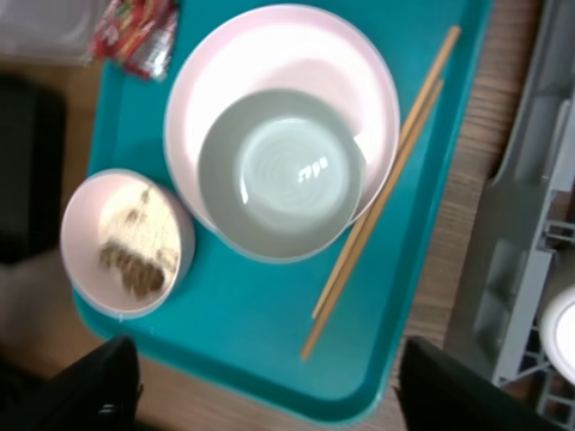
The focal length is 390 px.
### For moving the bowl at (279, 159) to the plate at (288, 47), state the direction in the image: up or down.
up

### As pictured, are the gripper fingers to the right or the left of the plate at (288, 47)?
left

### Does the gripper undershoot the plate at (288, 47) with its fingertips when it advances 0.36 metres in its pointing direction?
no

